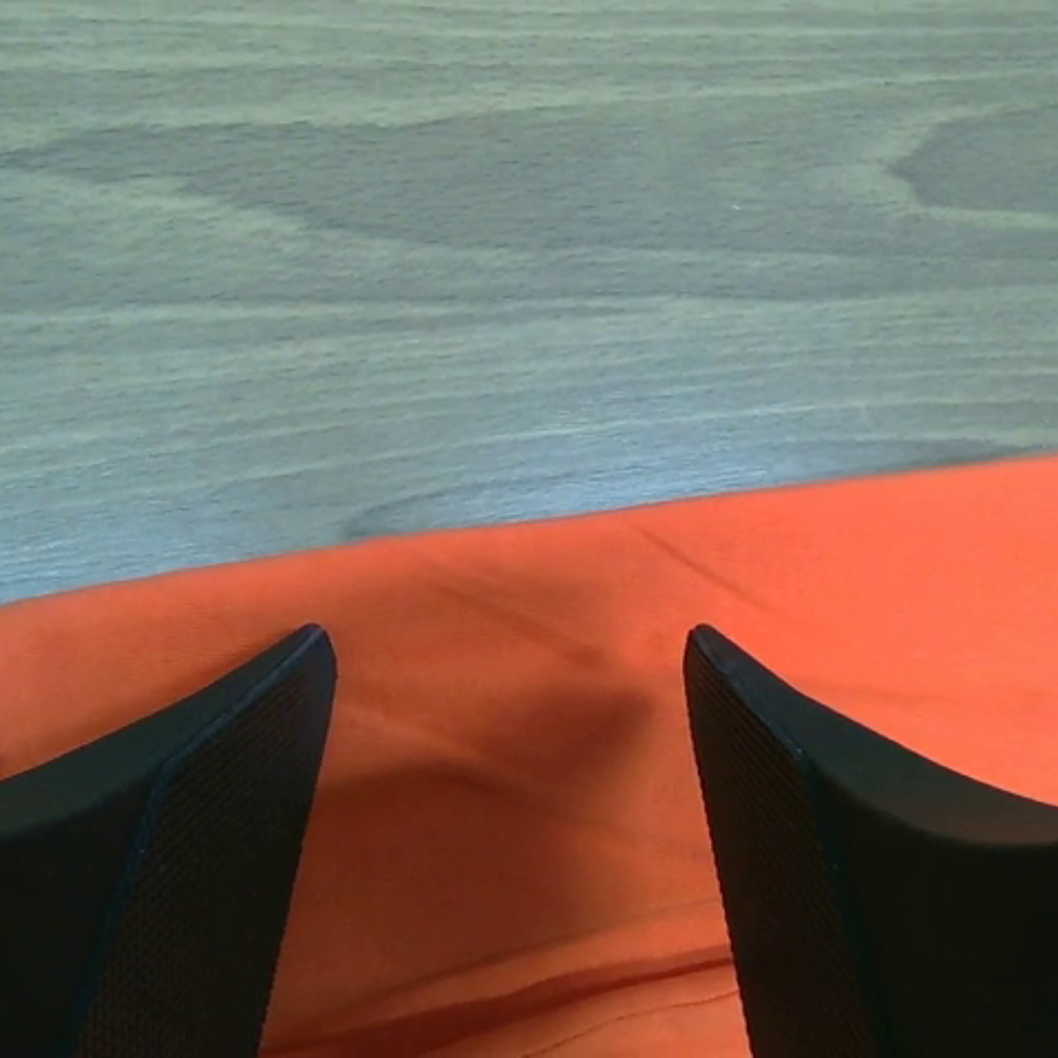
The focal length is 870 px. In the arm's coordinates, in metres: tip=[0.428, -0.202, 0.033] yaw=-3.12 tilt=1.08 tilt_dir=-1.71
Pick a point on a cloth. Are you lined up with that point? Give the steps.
Cloth: pixel (1028, 617)
Going straight down, the gripper lands at: (488, 650)
Error right in the picture ~ 0.125 m
Error up in the picture ~ 0.008 m
Picture right, in the arm's axes = (cos(yaw), sin(yaw)) = (cos(-3.12), sin(-3.12)) = (-1.000, -0.022)
Picture up, in the arm's axes = (-sin(yaw), cos(yaw)) = (0.022, -1.000)
Move = error right * picture right + error up * picture up = 0.125 * (-1.000, -0.022) + 0.008 * (0.022, -1.000) = (-0.125, -0.011) m
New position = tip + move = (0.428, -0.202) + (-0.125, -0.011) = (0.303, -0.213) m
Distance to move = sqrt((-0.125)**2 + (-0.011)**2) = 0.125 m
Lined up (within 0.02 m)? 0.125 >= 0.02, so no
